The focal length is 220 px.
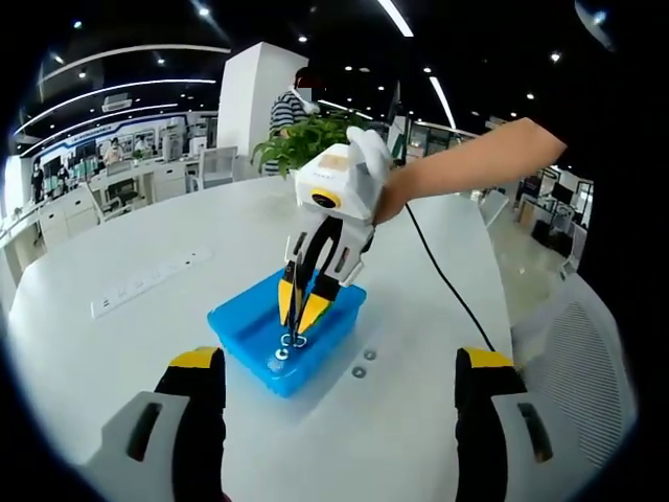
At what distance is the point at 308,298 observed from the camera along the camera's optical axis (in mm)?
217

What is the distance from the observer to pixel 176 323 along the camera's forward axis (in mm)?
239

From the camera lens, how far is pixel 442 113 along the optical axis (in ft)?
15.03

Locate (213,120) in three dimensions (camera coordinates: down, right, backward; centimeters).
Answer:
(-344.2, -330.0, -436.5)

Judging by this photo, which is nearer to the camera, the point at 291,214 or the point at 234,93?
the point at 291,214

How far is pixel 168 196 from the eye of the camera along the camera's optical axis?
187.5cm

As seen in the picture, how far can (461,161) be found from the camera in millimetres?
217

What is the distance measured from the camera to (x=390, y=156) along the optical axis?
0.551ft

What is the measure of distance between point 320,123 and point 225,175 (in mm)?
2064

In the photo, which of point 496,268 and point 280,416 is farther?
point 496,268

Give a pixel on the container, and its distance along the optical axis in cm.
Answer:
(251,319), 26.7 cm

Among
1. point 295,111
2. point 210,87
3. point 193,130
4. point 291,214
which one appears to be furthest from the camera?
point 193,130

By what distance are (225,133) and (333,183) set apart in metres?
3.69

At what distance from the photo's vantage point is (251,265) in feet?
1.30

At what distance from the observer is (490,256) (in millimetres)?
561

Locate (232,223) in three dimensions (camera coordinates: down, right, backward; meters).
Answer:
(-0.080, -0.296, -0.560)

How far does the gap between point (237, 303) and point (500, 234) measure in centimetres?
448.4

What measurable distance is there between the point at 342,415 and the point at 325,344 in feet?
0.27
